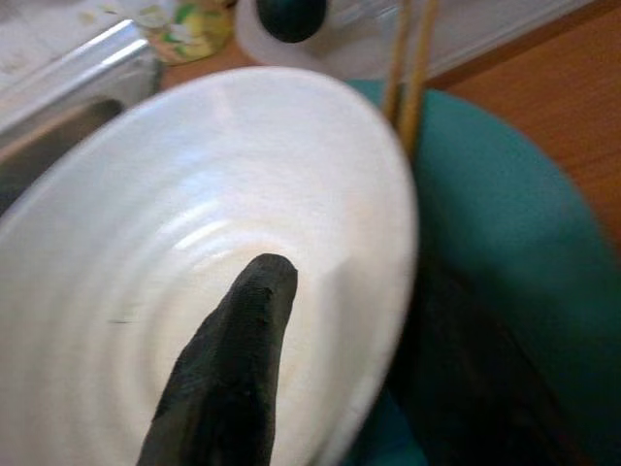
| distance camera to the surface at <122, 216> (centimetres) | 17 |
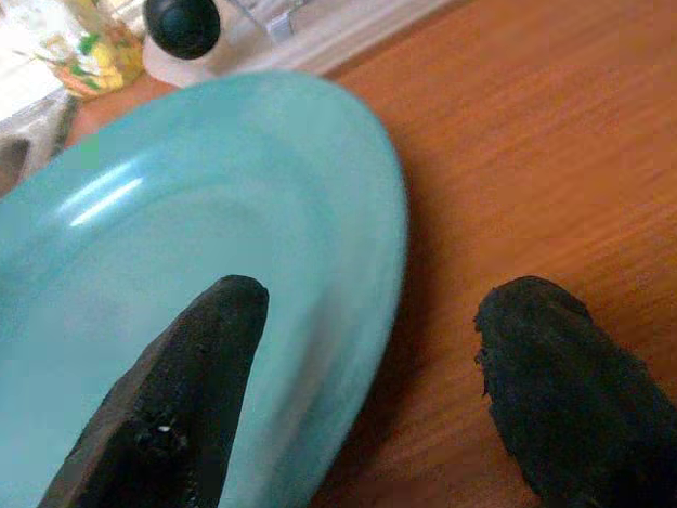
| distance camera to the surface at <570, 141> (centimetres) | 15 |
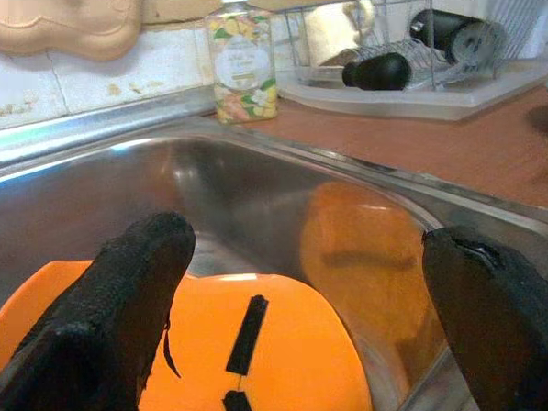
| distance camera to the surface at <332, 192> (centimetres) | 29 |
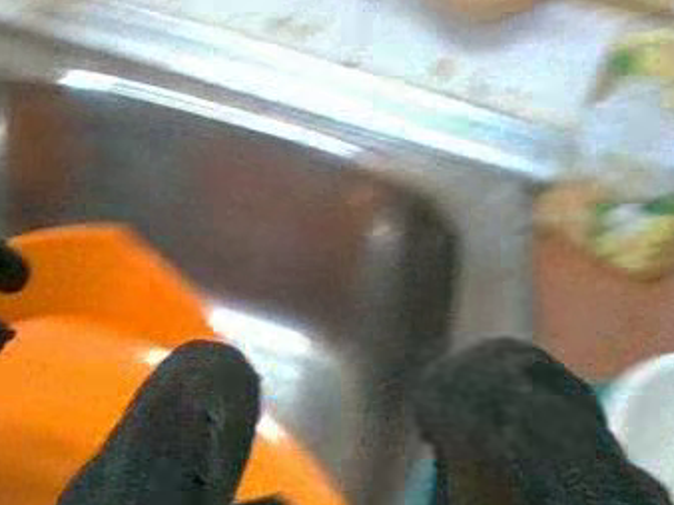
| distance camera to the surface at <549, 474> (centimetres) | 7 |
